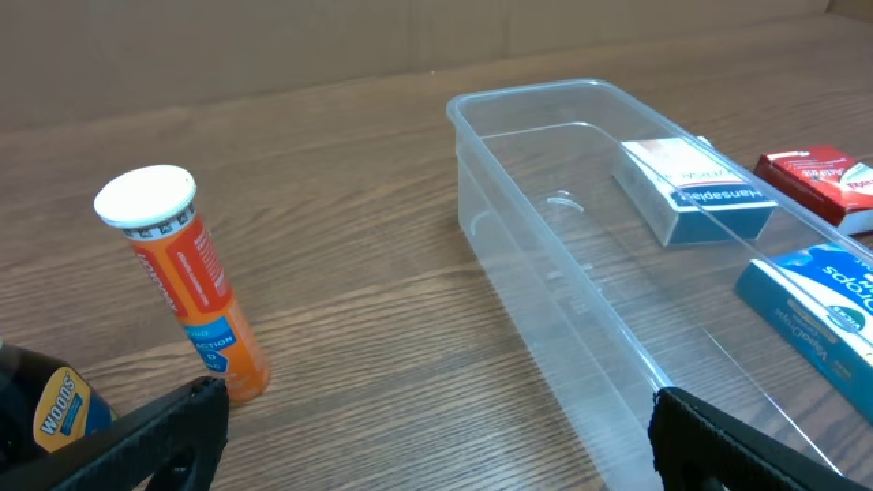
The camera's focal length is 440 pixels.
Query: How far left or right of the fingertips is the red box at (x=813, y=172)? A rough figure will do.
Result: right: 313 mm
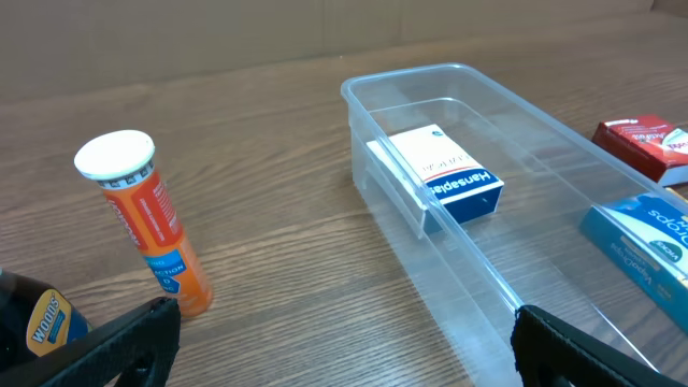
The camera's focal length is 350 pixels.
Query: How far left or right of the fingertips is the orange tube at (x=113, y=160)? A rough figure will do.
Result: left: 107 mm
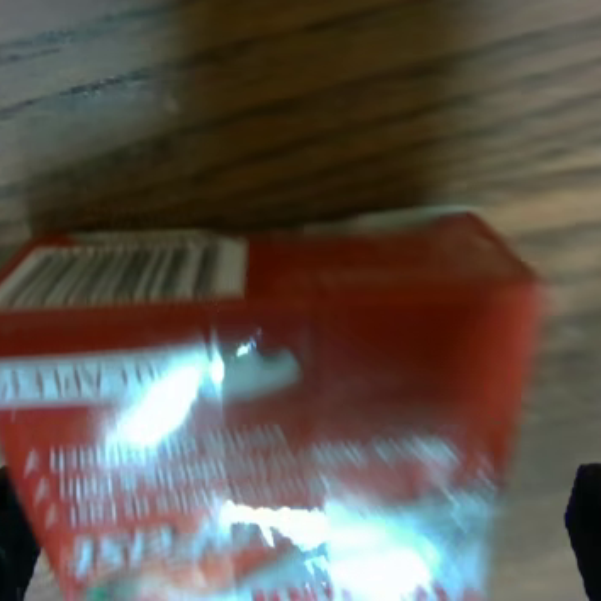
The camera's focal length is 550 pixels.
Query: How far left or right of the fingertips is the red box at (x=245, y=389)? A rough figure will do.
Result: left: 6 mm
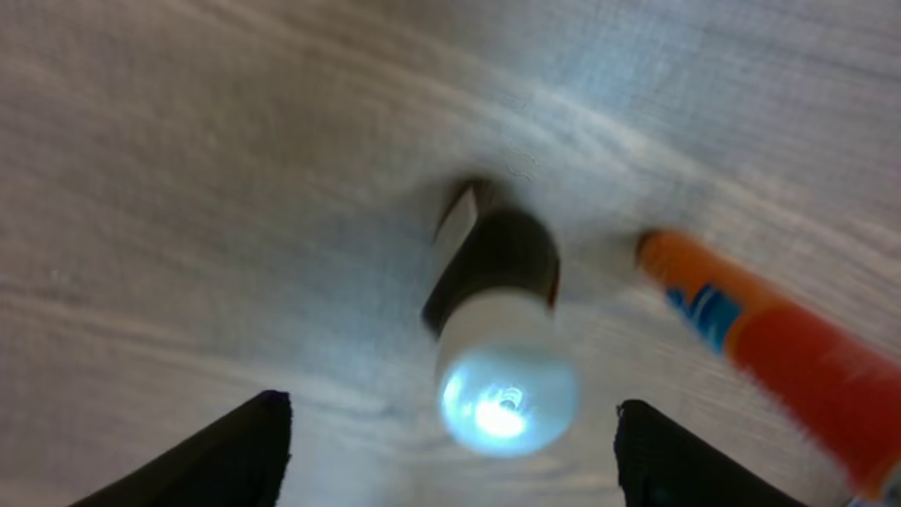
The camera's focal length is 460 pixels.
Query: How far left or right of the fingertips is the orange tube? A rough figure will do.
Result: right: 85 mm
